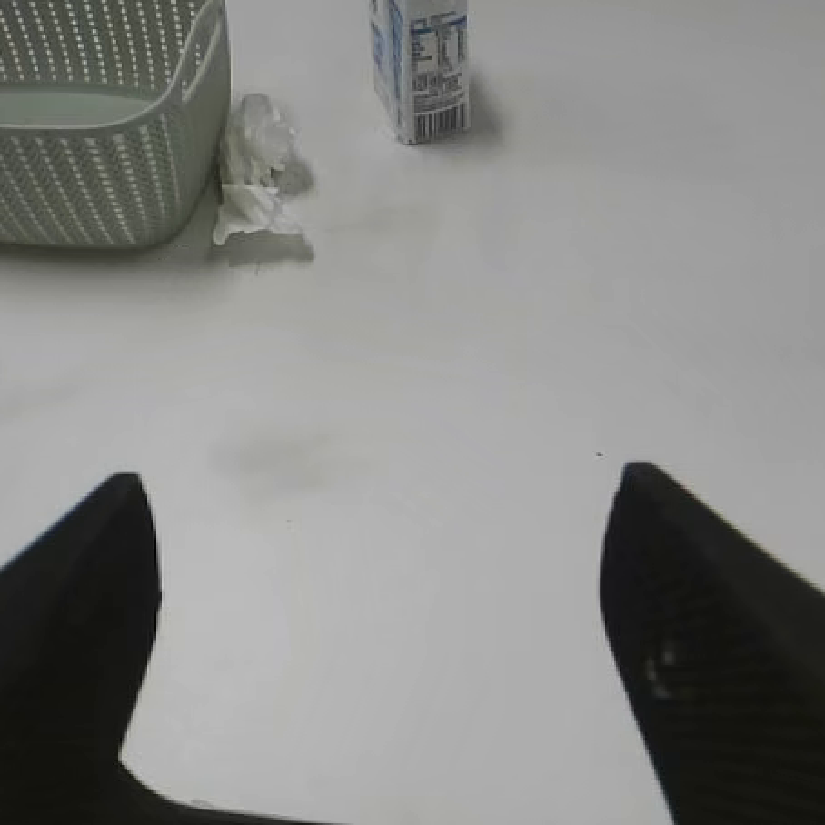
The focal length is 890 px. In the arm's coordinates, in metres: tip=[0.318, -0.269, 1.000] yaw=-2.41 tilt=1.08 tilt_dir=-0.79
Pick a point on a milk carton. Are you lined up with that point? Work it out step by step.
Milk carton: at (420, 46)
Going straight down, the gripper lands: below the image
Offset right in the image ≈ 0.012 m
Offset up in the image ≈ 0.344 m
Image right, in the arm's axes = (cos(yaw), sin(yaw)) = (cos(-2.41), sin(-2.41)) = (-0.744, -0.668)
Image up, in the arm's axes = (-sin(yaw), cos(yaw)) = (0.668, -0.744)
Move = offset right · image right + offset up · image up = 0.012 · (-0.744, -0.668) + 0.344 · (0.668, -0.744) = (0.221, -0.264) m
New position = tip + move = (0.318, -0.269) + (0.221, -0.264) = (0.539, -0.533) m
Length of the move = √(0.221² + (-0.264)²) = 0.344 m
Lined up (within 0.02 m)? 0.344 ≥ 0.02, so no
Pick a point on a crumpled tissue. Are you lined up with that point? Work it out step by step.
Crumpled tissue: at (253, 171)
Going straight down, the gripper lands: below the image
Offset right in the image ≈ -0.081 m
Offset up in the image ≈ 0.312 m
Image right, in the arm's axes = (cos(yaw), sin(yaw)) = (cos(-2.41), sin(-2.41)) = (-0.744, -0.668)
Image up, in the arm's axes = (-sin(yaw), cos(yaw)) = (0.668, -0.744)
Move = offset right · image right + offset up · image up = -0.081 · (-0.744, -0.668) + 0.312 · (0.668, -0.744) = (0.269, -0.178) m
New position = tip + move = (0.318, -0.269) + (0.269, -0.178) = (0.587, -0.447) m
Length of the move = √(0.269² + (-0.178)²) = 0.323 m
Lined up (within 0.02 m)? 0.323 ≥ 0.02, so no
